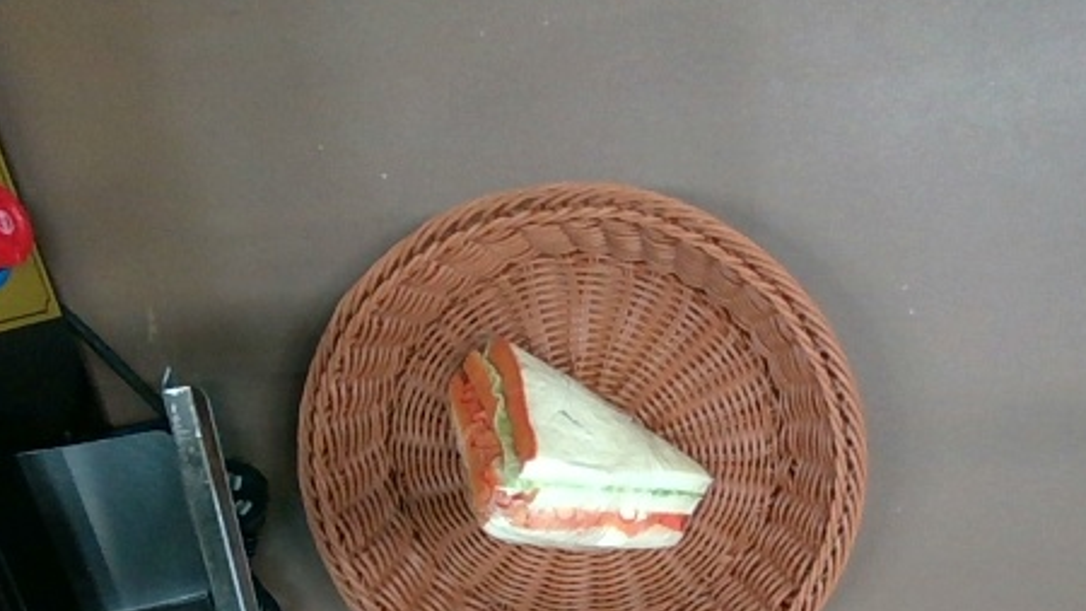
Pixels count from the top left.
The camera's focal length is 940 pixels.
What's the end-to-end length of the sandwich at (563, 472)?
0.138m
How far is the woven basket at (619, 283) from me, looking through this camera?
0.499m
What's the depth of the sandwich at (563, 472) in this frame?
0.423m
